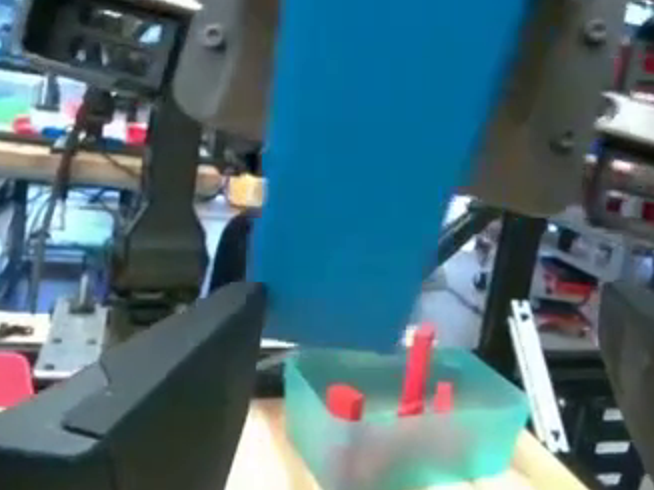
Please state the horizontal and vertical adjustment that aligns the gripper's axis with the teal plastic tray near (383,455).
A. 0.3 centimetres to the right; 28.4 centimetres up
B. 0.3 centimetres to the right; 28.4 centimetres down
B
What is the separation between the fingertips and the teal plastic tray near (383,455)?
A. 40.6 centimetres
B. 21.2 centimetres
A
